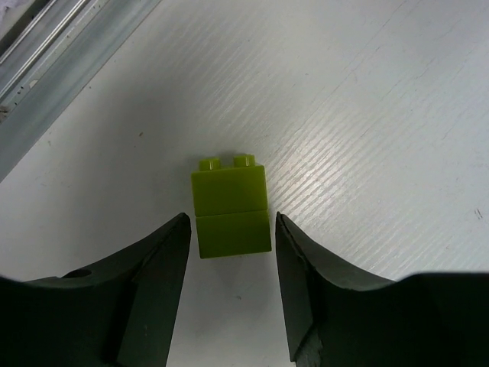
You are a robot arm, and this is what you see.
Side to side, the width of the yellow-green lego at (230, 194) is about 3.1 centimetres.
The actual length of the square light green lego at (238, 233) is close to 3.1 centimetres.
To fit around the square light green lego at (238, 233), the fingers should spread 1.8 centimetres.
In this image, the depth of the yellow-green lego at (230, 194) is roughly 12.9 centimetres.
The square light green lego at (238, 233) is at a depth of 13.1 centimetres.
